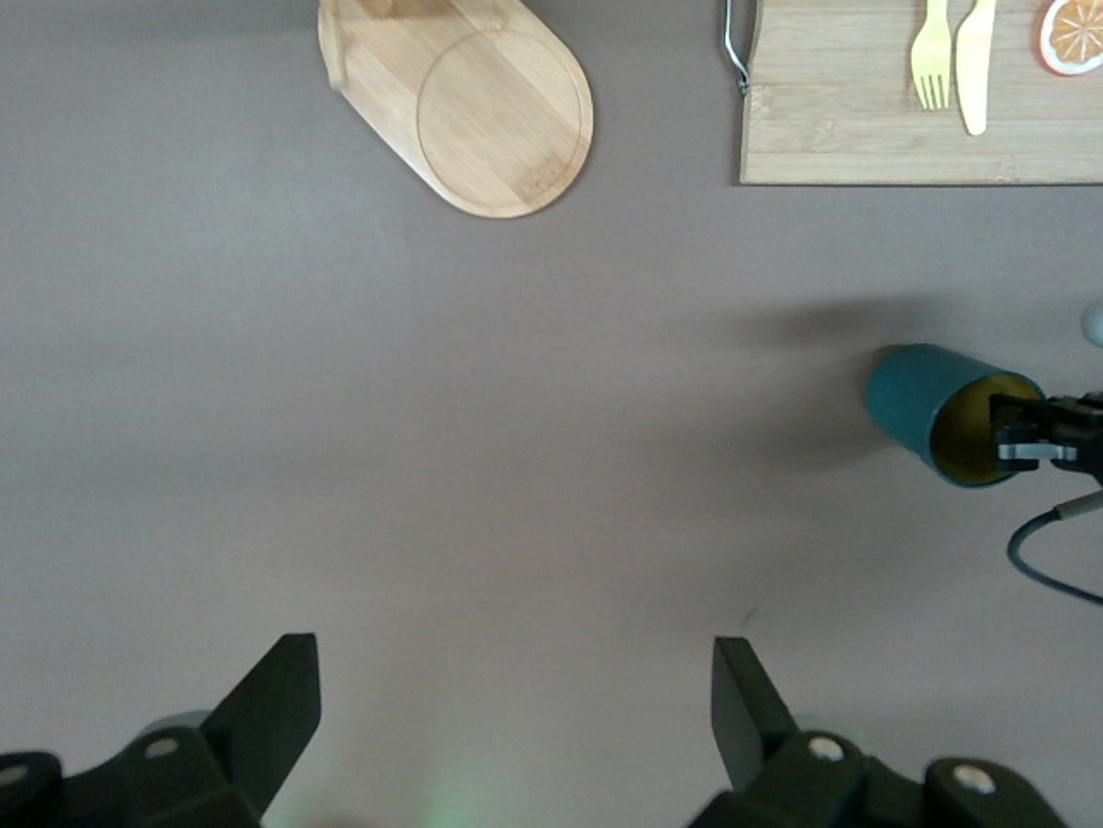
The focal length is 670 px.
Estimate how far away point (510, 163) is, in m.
0.490
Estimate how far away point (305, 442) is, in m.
0.557
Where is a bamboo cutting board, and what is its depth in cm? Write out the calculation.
Position in the image: (466, 85)
Edge pixels: (355, 108), (592, 108)
Size in pixels = 592 - 355 = 237 px
Real size ~ 17.2 cm
Distance from the camera = focal length * real size / size in pixels = 670 * 17.2 / 237 = 48.6 cm
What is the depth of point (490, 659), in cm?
60.1
